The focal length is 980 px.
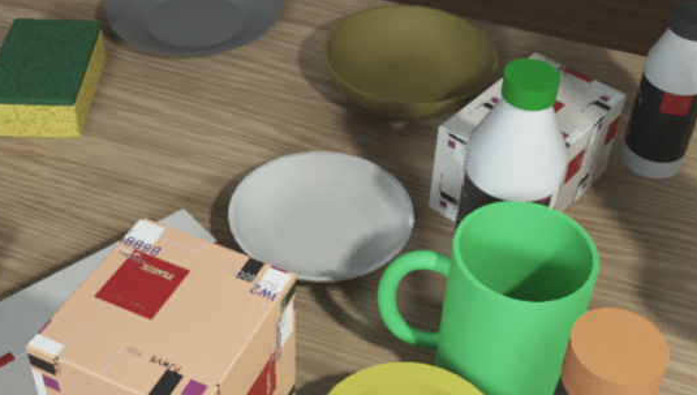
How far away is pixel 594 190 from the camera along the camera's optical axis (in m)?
0.700

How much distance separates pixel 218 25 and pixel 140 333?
511 mm

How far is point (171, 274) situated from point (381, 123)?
389 mm

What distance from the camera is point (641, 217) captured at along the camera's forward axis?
0.682 m

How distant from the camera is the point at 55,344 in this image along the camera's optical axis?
352 mm

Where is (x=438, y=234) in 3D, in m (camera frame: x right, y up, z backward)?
(0.061, -0.024, -0.662)

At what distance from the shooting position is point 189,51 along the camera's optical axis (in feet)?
2.558

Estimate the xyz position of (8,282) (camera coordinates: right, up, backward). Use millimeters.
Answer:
(-212, -53, -617)

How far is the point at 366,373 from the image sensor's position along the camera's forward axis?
1.697 ft

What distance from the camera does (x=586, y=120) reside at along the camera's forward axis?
641 millimetres

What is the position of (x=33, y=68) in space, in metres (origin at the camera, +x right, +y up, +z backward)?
(-0.232, 0.095, -0.720)

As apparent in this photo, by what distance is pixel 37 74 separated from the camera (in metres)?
0.714

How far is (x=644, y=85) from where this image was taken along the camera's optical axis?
26.68 inches

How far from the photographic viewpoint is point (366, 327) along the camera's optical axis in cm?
60.1
